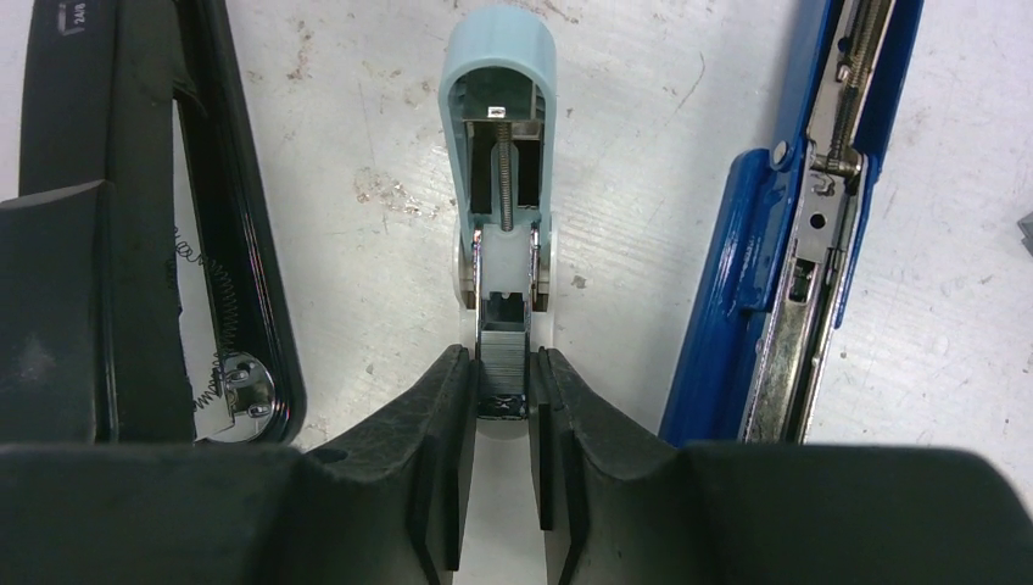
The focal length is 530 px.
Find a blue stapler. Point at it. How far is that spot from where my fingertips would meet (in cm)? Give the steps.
Where the fingertips would meet: at (501, 356), depth ≈ 14.9 cm
Blue stapler: at (765, 319), depth ≈ 13.3 cm
Ahead = object depth - fingertip depth = 13.3 - 14.9 = -1.6 cm
Right of the fingertips ≈ 6.7 cm
Down from the fingertips ≈ -1.1 cm
Total distance = √(ahead² + right² + down²) = √((-1.6)² + 6.7² + (-1.1)²) = 7.0 cm
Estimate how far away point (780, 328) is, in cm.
13.1
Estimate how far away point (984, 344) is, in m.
0.155
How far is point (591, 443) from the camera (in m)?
0.080
